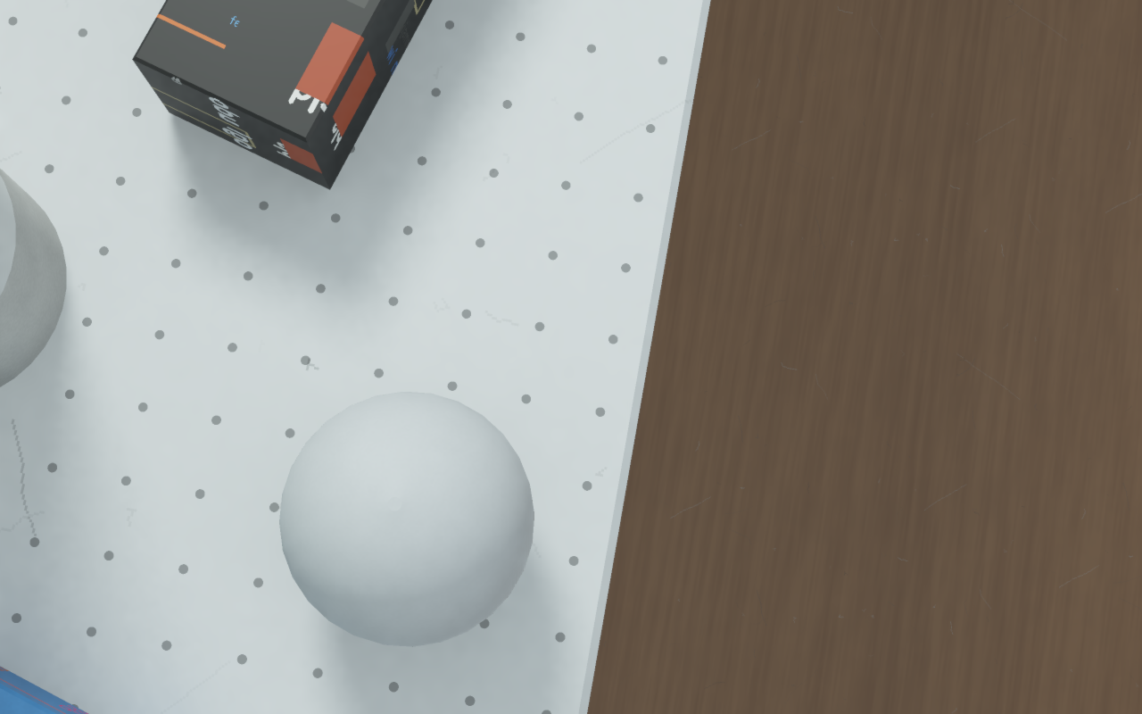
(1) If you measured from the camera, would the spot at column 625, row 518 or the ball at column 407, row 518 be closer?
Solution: The ball at column 407, row 518.
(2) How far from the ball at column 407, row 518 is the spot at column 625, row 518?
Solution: 96 centimetres.
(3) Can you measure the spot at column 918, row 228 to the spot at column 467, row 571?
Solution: 104 centimetres.
